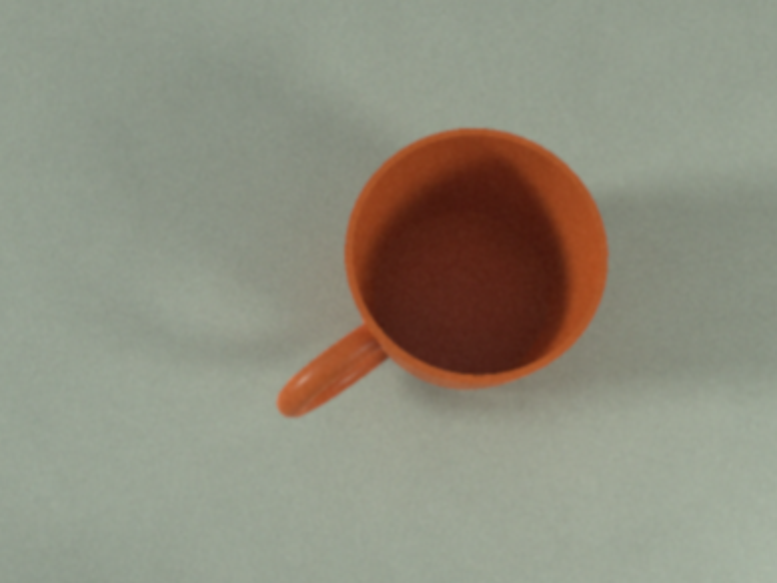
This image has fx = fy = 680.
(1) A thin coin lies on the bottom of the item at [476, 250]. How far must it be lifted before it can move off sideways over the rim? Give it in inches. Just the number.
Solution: 2.8
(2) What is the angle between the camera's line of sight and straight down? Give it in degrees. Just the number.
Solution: 12
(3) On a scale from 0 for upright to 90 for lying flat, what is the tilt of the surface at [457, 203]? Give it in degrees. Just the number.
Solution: 7
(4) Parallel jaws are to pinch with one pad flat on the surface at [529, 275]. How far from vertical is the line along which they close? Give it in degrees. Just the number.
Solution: 0
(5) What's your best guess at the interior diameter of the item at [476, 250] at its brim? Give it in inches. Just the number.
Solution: 3.1
